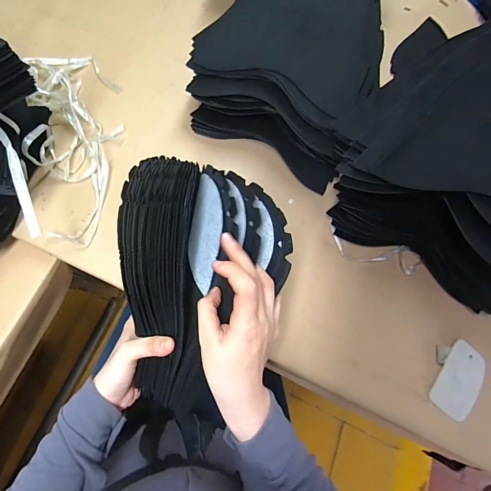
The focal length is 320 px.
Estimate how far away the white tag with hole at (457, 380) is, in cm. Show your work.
Edge pixels: (465, 341), (450, 418)
Real size ≈ 11.0 cm
Size in pixels = √((465 − 450)² + (418 − 341)²) = 78 px
Distance = focal length × real size ÷ size in pixels = 320 × 11.0 ÷ 78 = 45.1 cm
